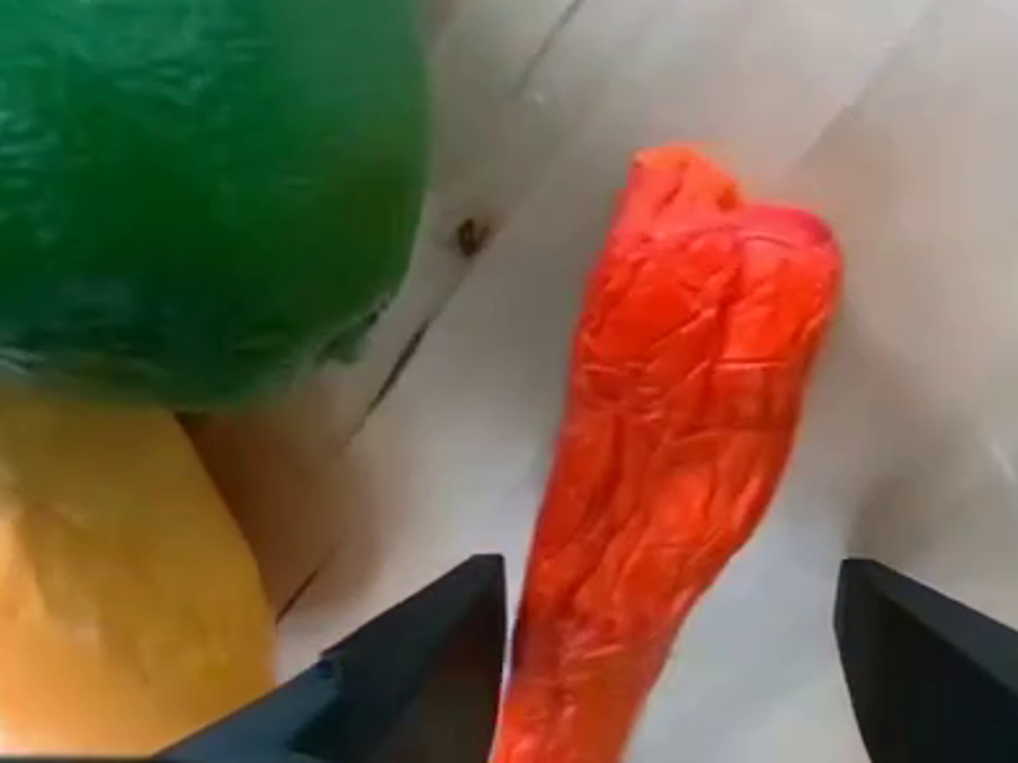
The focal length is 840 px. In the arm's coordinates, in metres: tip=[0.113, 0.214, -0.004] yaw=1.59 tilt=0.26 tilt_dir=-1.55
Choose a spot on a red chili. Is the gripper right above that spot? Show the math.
Red chili: pixel (658, 498)
Spot straight below the gripper: (688, 598)
Gap right in the picture ≈ -0.002 m
Gap up in the picture ≈ 0.019 m
Picture right, in the arm's axes = (cos(yaw), sin(yaw)) = (cos(1.59), sin(1.59)) = (-0.019, 1.000)
Picture up, in the arm's axes = (-sin(yaw), cos(yaw)) = (-1.000, -0.019)
Move = gap right × picture right + gap up × picture up = -0.002 × (-0.019, 1.000) + 0.019 × (-1.000, -0.019) = (-0.019, -0.002) m
New position = tip + move = (0.113, 0.214) + (-0.019, -0.002) = (0.094, 0.212) m
Length of the move = √((-0.019)² + (-0.002)²) = 0.019 m
Lined up (within 0.02 m)? 0.019 < 0.02, so yes
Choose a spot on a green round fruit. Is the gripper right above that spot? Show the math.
Green round fruit: pixel (88, 173)
Spot straight below the gripper: (688, 598)
Gap right in the picture ≈ -0.037 m
Gap up in the picture ≈ 0.055 m
Picture right, in the arm's axes = (cos(yaw), sin(yaw)) = (cos(1.59), sin(1.59)) = (-0.019, 1.000)
Picture up, in the arm's axes = (-sin(yaw), cos(yaw)) = (-1.000, -0.019)
Move = gap right × picture right + gap up × picture up = -0.037 × (-0.019, 1.000) + 0.055 × (-1.000, -0.019) = (-0.054, -0.038) m
New position = tip + move = (0.113, 0.214) + (-0.054, -0.038) = (0.059, 0.176) m
Length of the move = √((-0.054)² + (-0.038)²) = 0.066 m
Lined up (within 0.02 m)? 0.066 ≥ 0.02, so no
